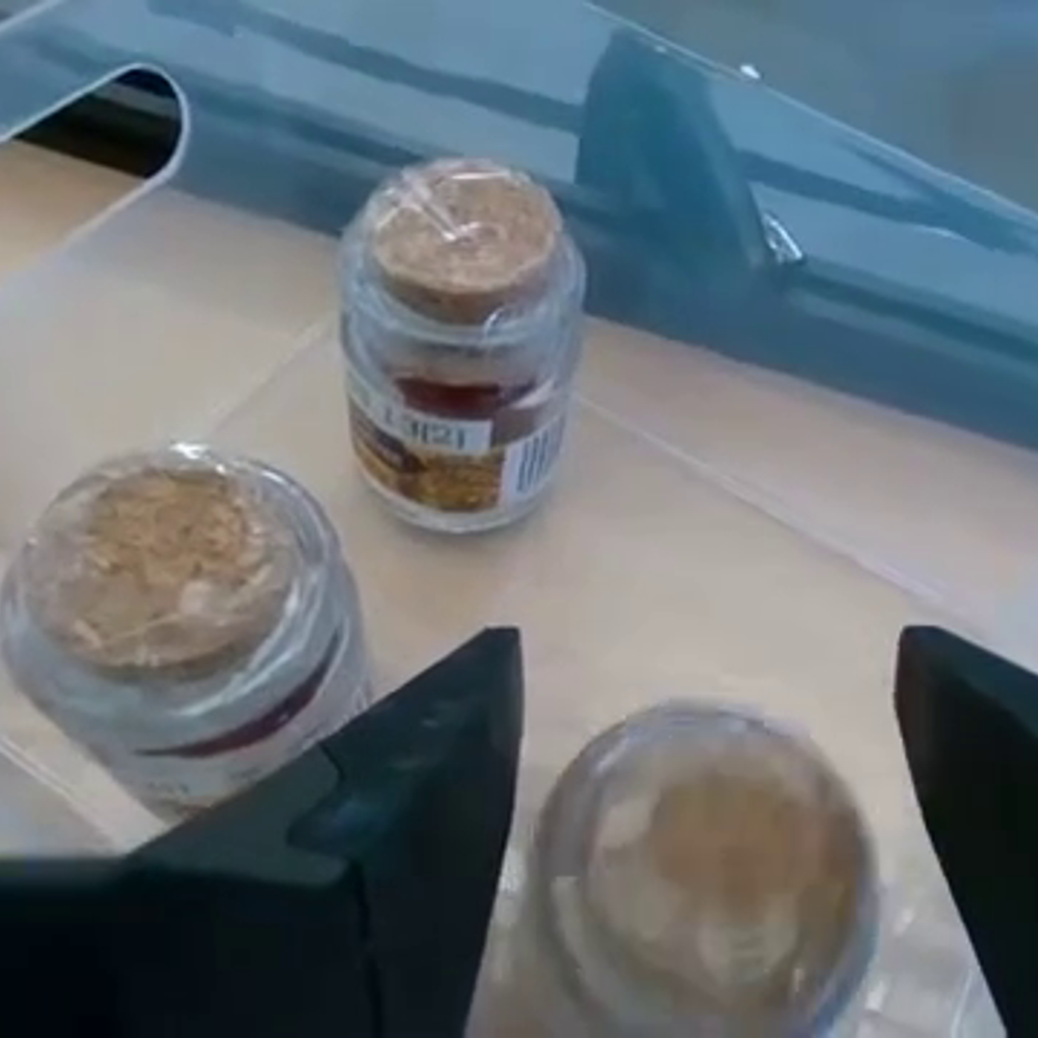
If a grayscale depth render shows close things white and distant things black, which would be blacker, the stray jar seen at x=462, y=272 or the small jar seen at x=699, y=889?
the stray jar
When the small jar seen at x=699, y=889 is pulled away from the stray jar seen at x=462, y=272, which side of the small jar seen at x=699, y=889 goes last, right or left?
left
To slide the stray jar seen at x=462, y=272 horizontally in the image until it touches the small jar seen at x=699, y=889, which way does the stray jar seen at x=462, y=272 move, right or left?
right
